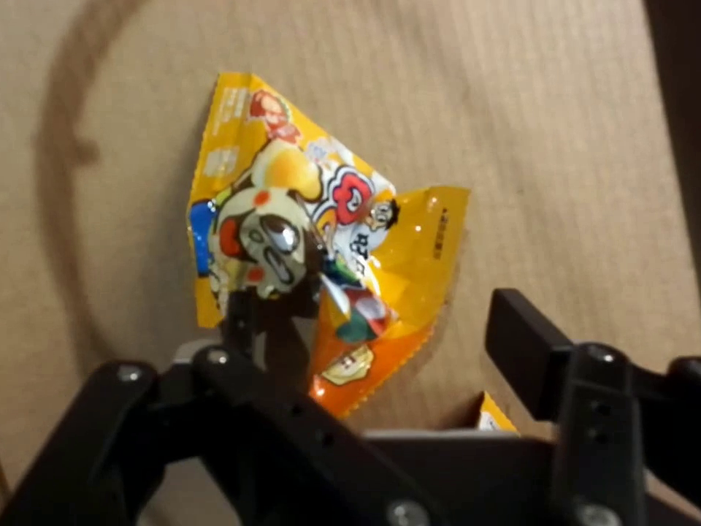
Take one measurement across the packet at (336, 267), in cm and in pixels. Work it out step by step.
Physical size ≈ 8.8 cm
Edges: (191, 189), (433, 319)
Size in the image = √((433 − 191)² + (319 − 189)²) = 275 px
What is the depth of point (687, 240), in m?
0.22
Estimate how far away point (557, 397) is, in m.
0.13
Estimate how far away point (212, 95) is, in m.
0.19
